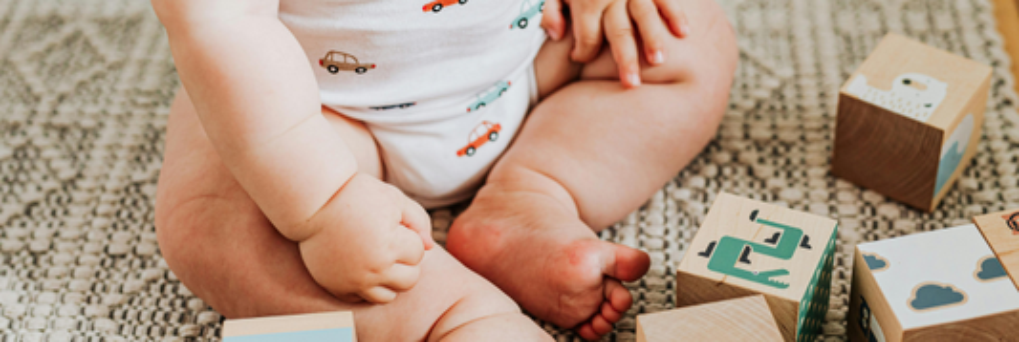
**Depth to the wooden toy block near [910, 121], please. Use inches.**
The camera depth at the wooden toy block near [910, 121] is 24.5in.

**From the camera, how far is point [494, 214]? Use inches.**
In camera coordinates, point [494, 214] has a depth of 24.7in.

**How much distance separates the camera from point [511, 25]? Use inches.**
Point [511, 25] sits 24.9in from the camera.

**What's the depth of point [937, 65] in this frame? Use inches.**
The z-distance from the camera to point [937, 65] is 25.6in.

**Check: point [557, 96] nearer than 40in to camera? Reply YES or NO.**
YES.

